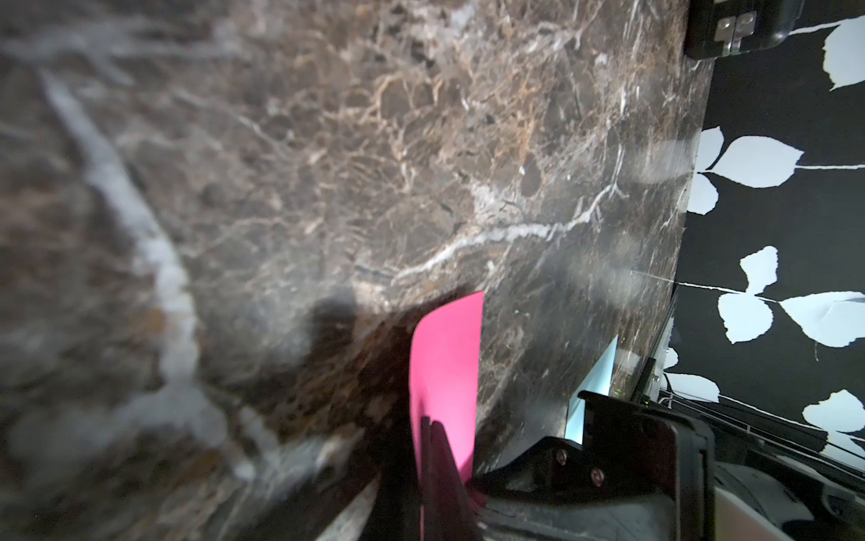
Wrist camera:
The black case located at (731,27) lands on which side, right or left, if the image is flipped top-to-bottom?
right
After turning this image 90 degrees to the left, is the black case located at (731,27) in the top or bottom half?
top
